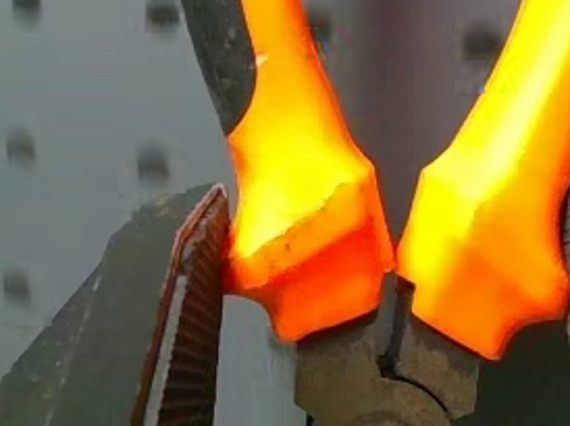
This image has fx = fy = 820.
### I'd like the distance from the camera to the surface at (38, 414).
6.6 cm

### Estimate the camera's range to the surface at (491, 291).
8.8 cm

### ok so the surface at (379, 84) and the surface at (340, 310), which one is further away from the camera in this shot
the surface at (379, 84)

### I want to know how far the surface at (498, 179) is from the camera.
8.4 cm

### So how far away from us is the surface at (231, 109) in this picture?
8.5 cm

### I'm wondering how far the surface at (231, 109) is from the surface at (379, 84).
4.8 cm

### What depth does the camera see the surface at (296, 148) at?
8.6 cm

